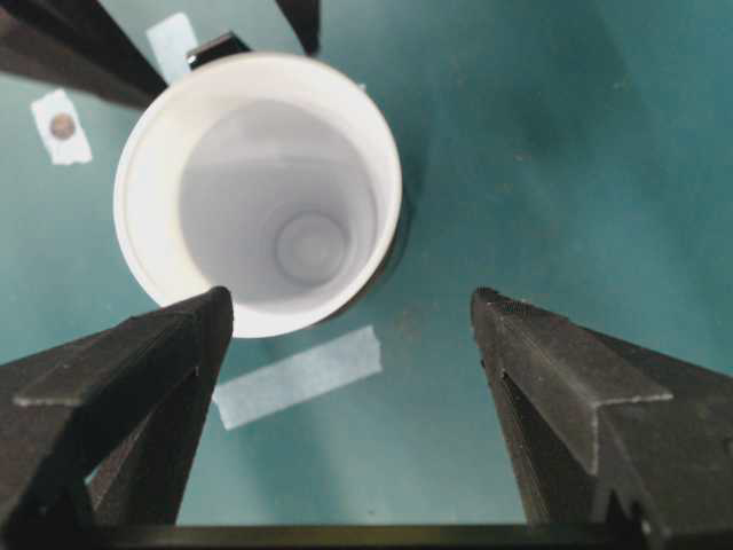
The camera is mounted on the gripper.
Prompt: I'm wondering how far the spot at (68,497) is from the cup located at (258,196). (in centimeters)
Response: 17.9 centimeters

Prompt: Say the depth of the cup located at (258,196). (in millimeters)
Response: 257 millimeters

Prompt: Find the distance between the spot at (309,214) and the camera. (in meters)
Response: 0.279 meters

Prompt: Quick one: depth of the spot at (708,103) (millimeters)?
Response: 264 millimeters

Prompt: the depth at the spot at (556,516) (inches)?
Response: 4.5 inches

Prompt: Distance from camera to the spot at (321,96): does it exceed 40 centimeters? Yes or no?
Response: no

